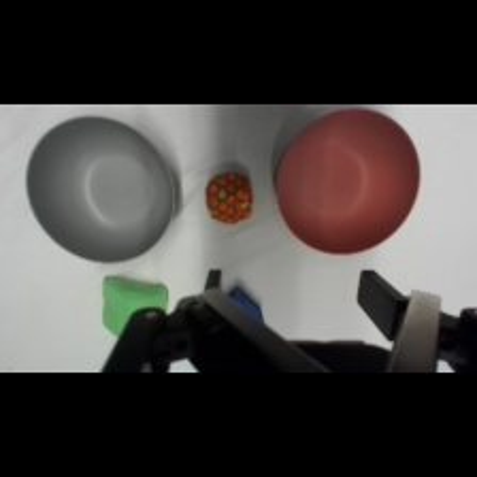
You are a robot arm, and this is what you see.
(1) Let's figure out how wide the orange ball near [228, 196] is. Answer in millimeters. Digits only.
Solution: 59
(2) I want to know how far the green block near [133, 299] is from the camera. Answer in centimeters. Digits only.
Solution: 36.3
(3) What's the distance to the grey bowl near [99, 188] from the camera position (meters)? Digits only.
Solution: 0.363
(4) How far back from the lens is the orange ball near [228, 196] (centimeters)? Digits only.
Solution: 31.8
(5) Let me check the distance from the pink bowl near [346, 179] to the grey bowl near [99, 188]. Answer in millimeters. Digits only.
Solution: 349
